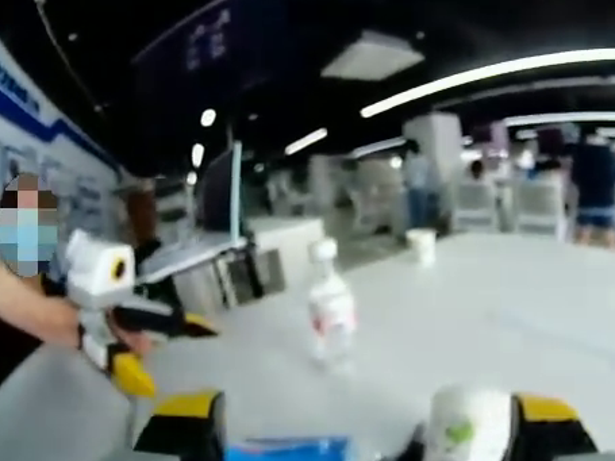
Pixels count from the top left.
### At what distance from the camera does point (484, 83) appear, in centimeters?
384.8

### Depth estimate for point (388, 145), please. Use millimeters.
4746

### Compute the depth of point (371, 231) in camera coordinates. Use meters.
4.112

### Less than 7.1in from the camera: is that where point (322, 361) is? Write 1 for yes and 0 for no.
0

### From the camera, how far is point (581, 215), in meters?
1.592

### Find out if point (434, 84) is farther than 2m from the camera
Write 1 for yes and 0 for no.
1

